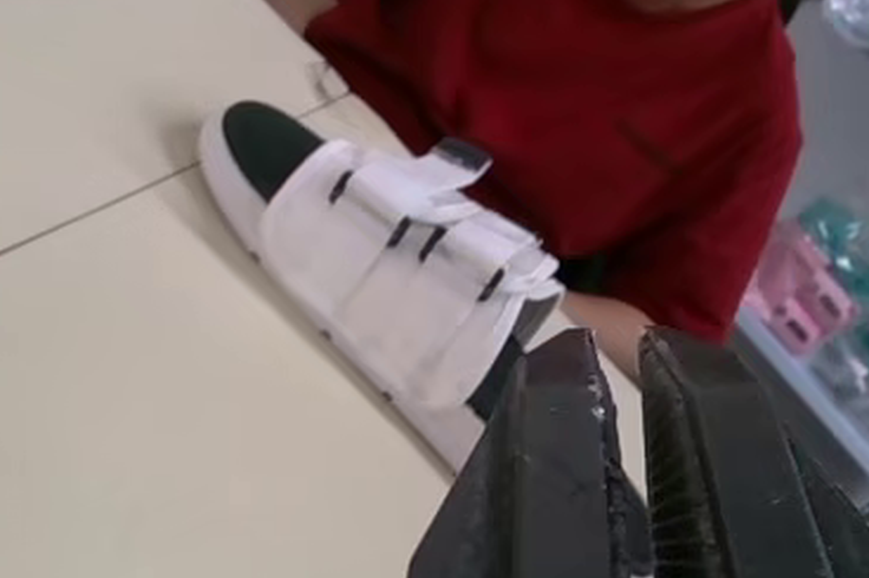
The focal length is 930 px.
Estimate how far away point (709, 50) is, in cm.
80.1
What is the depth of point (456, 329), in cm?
35.7
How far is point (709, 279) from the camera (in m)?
0.877
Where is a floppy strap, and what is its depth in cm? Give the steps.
Position in the image: (407, 274)
Edges: (312, 154), (501, 343)
Apparent size = sqrt((501 - 312)^2 + (343 - 154)^2) = 267 px
Real size ≈ 10.3 cm
Depth = focal length * real size / apparent size = 930 * 10.3 / 267 = 35.9 cm
